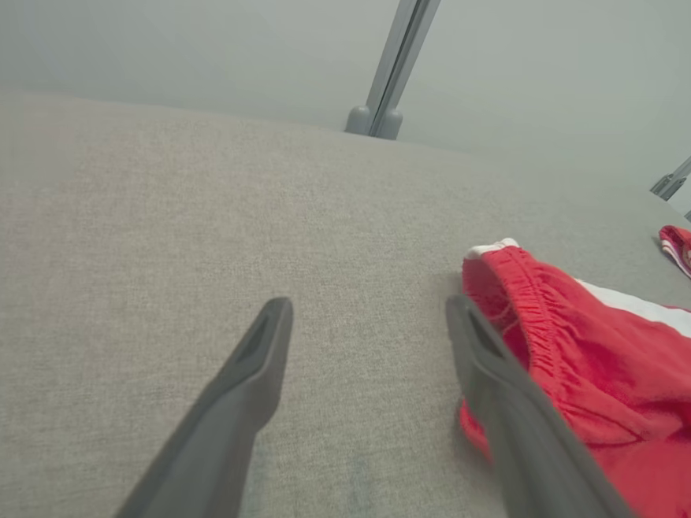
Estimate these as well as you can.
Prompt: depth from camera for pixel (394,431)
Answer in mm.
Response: 193 mm

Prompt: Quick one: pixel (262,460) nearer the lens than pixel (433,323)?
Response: Yes

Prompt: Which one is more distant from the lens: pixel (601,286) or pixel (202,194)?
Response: Pixel (601,286)

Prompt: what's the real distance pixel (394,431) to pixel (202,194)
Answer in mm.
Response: 193 mm

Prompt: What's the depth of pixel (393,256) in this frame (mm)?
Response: 274 mm

